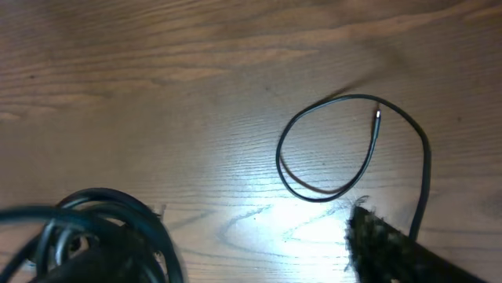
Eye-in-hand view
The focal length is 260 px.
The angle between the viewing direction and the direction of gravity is 18 deg.
